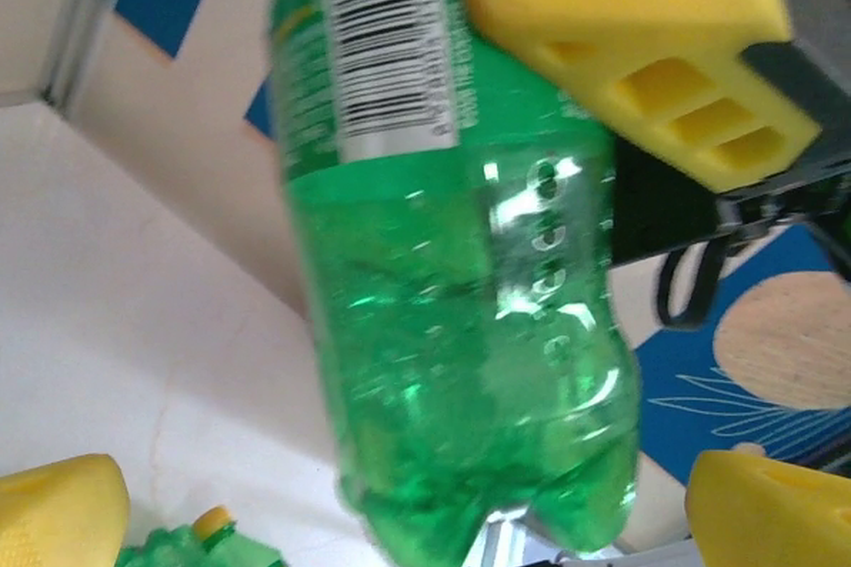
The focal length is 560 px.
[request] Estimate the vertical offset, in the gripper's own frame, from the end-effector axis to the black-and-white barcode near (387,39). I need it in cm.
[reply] It's 6.8 cm up.
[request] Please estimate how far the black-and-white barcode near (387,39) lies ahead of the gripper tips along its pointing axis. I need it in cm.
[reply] 1.5 cm more.
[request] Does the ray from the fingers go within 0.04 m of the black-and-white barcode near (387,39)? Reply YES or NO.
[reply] NO
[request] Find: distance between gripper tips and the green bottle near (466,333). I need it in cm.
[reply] 2.9 cm from the fingertips.
